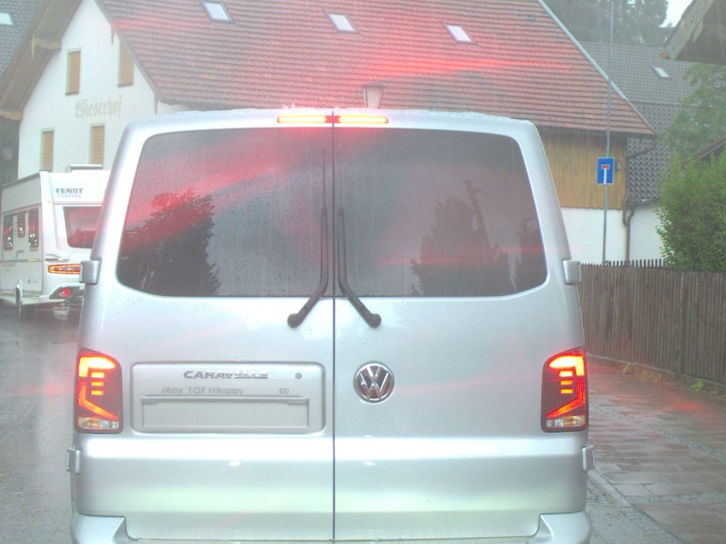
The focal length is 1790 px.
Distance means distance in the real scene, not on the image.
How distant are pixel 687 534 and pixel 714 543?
105 mm

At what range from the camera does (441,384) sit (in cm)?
597

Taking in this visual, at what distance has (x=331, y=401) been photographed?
5.87m

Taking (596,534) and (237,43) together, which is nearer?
(596,534)

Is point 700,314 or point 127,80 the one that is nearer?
point 700,314

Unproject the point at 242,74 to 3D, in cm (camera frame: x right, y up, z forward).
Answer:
(-319, 521, 4738)

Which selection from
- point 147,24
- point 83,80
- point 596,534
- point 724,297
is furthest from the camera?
point 83,80

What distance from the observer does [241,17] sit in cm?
4999

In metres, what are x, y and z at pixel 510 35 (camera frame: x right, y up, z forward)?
(4.47, 7.16, 54.32)

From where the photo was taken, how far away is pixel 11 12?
7512 cm

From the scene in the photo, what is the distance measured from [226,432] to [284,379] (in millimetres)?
262

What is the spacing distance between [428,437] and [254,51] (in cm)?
4301

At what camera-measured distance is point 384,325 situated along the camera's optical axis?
234 inches

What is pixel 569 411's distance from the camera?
19.7 feet

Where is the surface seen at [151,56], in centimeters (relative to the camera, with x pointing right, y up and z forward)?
(-554, 560, 4675)

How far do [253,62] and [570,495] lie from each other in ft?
140

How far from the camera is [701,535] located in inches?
232

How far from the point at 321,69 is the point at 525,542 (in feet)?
142

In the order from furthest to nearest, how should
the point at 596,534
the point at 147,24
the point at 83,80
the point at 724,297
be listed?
the point at 83,80 → the point at 147,24 → the point at 724,297 → the point at 596,534

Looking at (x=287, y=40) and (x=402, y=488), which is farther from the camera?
(x=287, y=40)

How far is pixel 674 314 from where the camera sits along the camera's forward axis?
17.9 meters

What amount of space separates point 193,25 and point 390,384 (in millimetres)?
43870

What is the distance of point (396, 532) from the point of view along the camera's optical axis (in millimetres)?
5936
